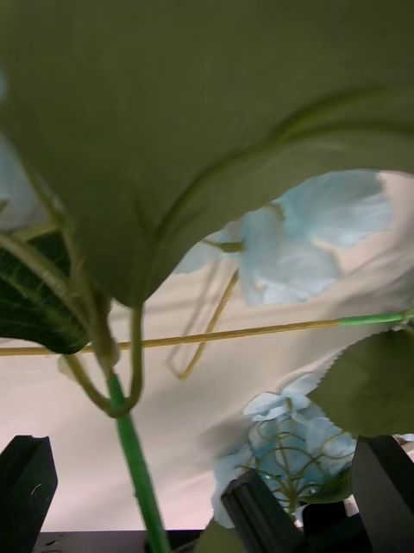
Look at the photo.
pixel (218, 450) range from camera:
0.312m
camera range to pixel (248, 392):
0.249m
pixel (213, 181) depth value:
0.115m
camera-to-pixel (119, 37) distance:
0.085m
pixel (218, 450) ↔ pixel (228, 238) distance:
0.244m
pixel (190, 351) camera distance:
0.193m
